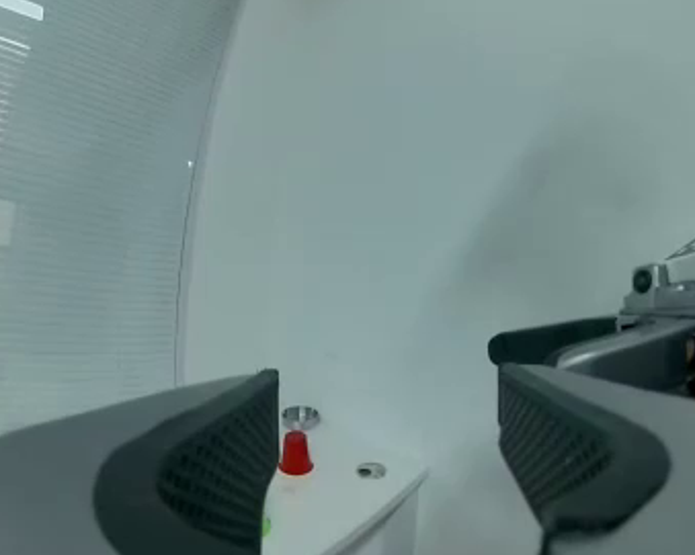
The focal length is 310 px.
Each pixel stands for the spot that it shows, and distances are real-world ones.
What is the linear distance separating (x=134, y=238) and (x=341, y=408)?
2.332 feet

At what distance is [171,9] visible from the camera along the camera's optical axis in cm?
69.2

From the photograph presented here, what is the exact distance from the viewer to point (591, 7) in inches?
15.03

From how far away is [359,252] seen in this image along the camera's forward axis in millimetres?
804

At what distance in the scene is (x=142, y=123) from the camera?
0.724 m

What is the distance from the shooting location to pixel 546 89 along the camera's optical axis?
0.477 meters

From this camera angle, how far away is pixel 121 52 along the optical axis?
633 millimetres

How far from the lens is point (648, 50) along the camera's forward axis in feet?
1.068

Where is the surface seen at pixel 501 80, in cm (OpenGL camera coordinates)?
(33.8, 42.9, -54.0)

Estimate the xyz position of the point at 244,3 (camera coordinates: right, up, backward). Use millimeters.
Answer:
(-416, 985, -849)

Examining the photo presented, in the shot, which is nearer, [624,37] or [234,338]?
[624,37]

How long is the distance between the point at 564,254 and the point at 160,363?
101.9 cm

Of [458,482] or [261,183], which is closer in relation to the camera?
[458,482]

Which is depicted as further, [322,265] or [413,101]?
[322,265]

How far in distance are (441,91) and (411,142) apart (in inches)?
6.01

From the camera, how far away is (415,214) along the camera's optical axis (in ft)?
2.276

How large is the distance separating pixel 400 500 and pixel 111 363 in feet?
2.476

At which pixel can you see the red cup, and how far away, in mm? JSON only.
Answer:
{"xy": [294, 453], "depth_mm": 624}
